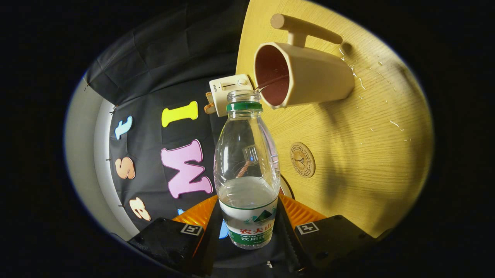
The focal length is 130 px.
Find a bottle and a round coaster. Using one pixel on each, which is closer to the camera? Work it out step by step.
Bottle: at (246, 173), depth ≈ 10.0 cm
Round coaster: at (301, 155), depth ≈ 29.1 cm
Comparison: 10.0 < 29.1
Answer: bottle
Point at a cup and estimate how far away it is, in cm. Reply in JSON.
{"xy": [306, 75], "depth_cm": 7.7}
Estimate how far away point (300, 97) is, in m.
0.094
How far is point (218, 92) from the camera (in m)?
0.396
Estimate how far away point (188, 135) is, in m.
0.704
